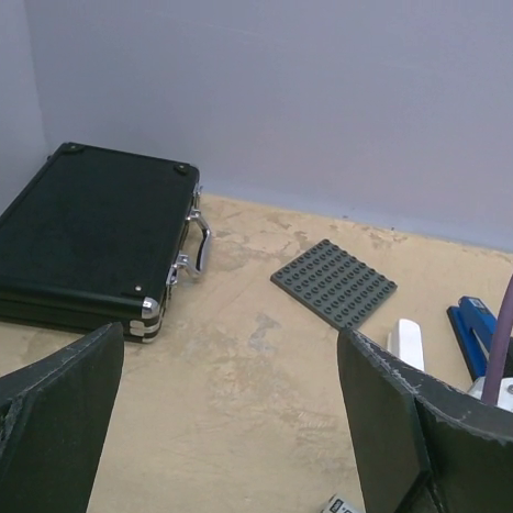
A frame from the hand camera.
- For a 200 mm opening, is the grey studded plate narrow enough?
- Yep.
- Tell me: the black case or the blue stapler, which is nearer the camera?
- I'd say the black case.
- Quick check: how far is the blue stapler at column 472, row 321 from the black case at column 82, row 255 in millimeters?
- Best guess: 469 mm.
